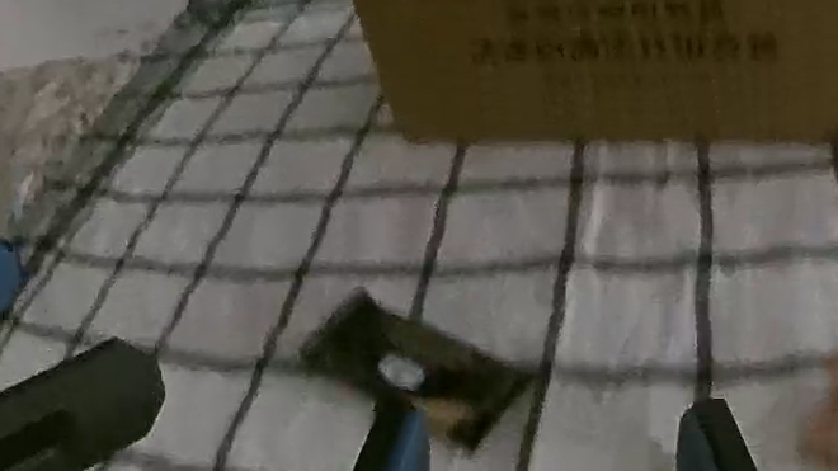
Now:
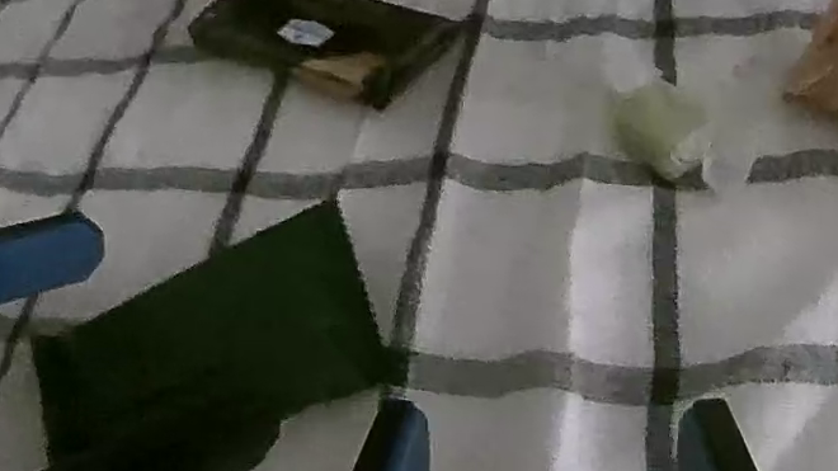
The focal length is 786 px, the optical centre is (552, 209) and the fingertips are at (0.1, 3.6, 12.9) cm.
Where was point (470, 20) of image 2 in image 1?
[540, 367]
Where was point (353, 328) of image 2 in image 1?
out of view
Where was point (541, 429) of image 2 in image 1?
out of view
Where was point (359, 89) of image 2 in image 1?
[450, 429]
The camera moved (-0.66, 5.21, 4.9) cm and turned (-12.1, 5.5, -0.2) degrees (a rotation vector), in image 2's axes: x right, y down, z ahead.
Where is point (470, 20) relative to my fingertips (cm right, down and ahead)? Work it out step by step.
Same point in image 1: (540, 367)
Lens distortion: small
Corrected for the turn = (540, 367) rotated by (12.1, -5.5, 0.2) degrees = (465, 199)
Disparity in y = 199 − 20 = 179 px
Pixels from centre = 199 − 209 = -10 px
Depth = (focal length × move down − pixels from centre × move ahead) ÷ disparity = (786 × 5.21 − (-10) × 4.9) ÷ 179 = (4095.06 − (-49)) ÷ 179 = 4144.06 ÷ 179 = 23.2 cm
Right of the camera = (x − centre x) × depth ÷ focal length = (470 − 552) × 23.2 ÷ 786 = -2.4 cm
Down from the camera = (y − centre y) × depth ÷ focal length = (20 − 209) × 23.2 ÷ 786 = -5.6 cm
Offset = (right, down, depth) − fingertips = (-2.4, -5.6, 23.2) − (0.1, 3.6, 12.9) = (-2.5, -9.2, 10.3) cm
Between the fingers? no
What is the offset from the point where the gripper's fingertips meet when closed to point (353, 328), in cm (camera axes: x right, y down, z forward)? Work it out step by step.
Same point in image 1: out of view, so can't triangulate
Estimated depth ≈ 16.3 cm
Right of the camera ≈ -4.3 cm
Down from the camera ≈ 2.5 cm
Offset = (right, down, depth) − fingertips = (-4.3, 2.5, 16.3) − (0.1, 3.6, 12.9) = (-4.4, -1.1, 3.4) cm
Between the fingers? no
